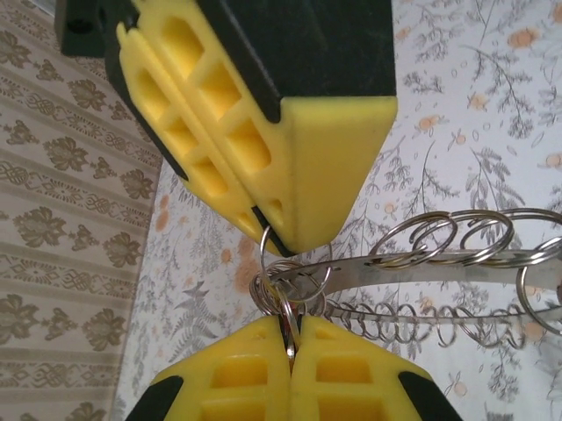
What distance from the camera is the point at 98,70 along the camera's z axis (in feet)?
2.292

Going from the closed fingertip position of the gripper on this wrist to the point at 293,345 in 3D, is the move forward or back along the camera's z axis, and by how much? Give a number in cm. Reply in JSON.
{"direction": "back", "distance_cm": 1.9}

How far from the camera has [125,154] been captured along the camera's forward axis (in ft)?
2.275

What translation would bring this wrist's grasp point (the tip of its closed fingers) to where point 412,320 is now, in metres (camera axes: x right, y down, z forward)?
(0.105, 0.057, 0.190)

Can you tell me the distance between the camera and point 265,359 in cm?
7.0

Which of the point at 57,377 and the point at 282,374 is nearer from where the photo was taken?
the point at 282,374

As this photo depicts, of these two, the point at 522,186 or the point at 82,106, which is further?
the point at 82,106

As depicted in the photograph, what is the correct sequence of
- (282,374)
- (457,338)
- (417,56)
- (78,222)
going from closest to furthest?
(282,374)
(457,338)
(417,56)
(78,222)

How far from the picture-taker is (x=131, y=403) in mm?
489

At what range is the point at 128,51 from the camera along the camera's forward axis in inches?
3.04

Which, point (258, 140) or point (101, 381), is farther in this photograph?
point (101, 381)

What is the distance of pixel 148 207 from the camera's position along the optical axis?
2.300 ft

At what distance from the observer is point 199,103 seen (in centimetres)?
7.3

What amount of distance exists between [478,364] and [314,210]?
0.240 metres

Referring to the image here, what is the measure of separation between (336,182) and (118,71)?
0.204 ft

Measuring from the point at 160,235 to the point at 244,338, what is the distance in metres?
0.570

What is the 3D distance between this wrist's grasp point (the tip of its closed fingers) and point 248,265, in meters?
0.345

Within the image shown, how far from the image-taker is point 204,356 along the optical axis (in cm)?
7.1

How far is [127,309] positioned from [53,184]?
250 millimetres

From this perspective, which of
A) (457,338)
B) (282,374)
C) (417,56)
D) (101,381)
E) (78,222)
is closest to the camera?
(282,374)

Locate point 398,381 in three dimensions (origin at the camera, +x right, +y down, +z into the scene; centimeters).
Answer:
(2.0, 3.0, 6.0)

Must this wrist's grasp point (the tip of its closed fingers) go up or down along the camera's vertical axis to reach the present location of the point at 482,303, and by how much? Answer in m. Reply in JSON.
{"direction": "down", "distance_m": 0.036}

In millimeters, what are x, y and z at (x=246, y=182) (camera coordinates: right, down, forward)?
(-9, -6, 78)

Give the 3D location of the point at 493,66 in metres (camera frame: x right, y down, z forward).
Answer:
(0.195, -0.135, 0.316)

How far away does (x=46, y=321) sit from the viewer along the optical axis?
512 millimetres

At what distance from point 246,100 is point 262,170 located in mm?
15

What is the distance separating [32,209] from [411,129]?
1.868 ft
